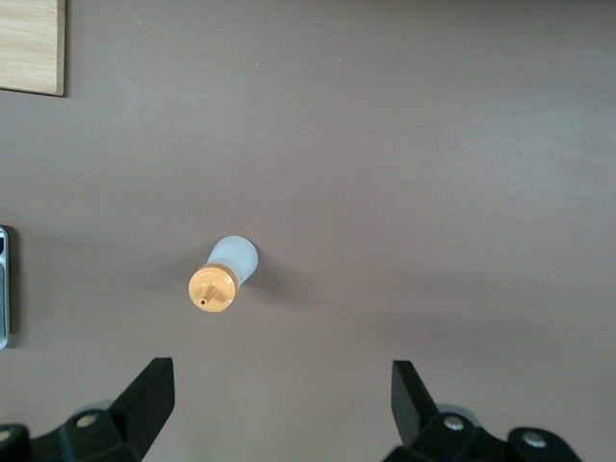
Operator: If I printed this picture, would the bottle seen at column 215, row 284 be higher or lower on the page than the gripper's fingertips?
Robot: Higher
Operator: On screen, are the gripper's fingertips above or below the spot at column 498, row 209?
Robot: Below
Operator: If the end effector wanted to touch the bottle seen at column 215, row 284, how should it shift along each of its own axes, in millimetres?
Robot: 93 left / 27 down / 252 forward
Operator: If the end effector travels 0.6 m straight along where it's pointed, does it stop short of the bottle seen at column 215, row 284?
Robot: Nope
